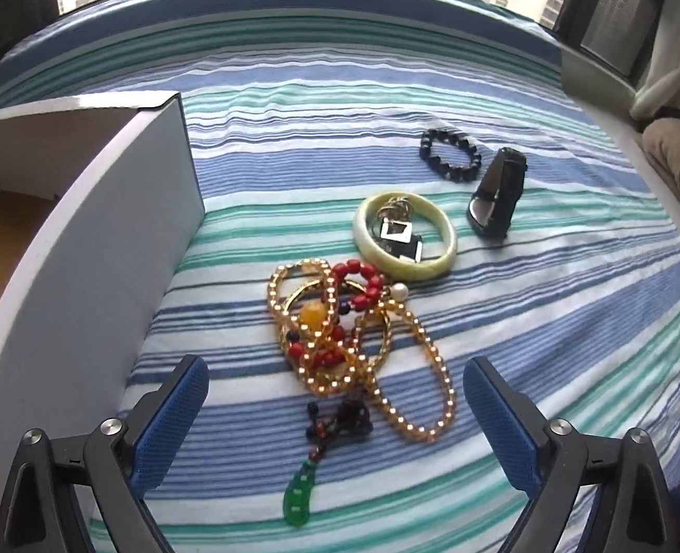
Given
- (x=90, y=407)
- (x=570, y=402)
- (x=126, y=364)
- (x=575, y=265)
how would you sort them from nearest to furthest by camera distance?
(x=90, y=407)
(x=126, y=364)
(x=570, y=402)
(x=575, y=265)

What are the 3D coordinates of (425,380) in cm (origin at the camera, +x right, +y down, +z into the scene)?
(4.9, 6.0, 17.4)

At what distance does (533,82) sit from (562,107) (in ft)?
0.304

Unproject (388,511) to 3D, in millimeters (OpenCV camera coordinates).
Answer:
(26, 122, 133)

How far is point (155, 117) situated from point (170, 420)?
0.437 feet

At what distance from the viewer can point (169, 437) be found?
78mm

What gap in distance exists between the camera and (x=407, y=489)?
14.0 centimetres

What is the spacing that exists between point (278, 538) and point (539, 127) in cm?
55.2

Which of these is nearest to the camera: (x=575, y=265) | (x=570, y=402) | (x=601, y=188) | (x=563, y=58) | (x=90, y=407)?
(x=90, y=407)

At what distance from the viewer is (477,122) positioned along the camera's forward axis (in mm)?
342

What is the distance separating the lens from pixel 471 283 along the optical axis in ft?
0.697

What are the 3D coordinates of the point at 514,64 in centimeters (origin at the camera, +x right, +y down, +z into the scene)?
(37.4, -44.7, 49.6)

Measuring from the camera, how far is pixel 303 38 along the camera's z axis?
40.3 cm

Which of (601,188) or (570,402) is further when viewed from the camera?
(601,188)

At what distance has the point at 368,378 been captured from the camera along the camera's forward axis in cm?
16.3

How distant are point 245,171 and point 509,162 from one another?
204mm

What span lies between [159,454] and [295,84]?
15.00 inches

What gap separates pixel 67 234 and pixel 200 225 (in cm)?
12.3

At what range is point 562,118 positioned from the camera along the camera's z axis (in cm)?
43.5

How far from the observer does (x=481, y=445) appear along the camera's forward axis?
6.10 inches

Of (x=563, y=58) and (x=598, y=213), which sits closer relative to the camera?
(x=598, y=213)

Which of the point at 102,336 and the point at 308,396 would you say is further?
the point at 308,396

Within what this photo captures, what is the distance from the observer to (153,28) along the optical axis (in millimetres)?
312
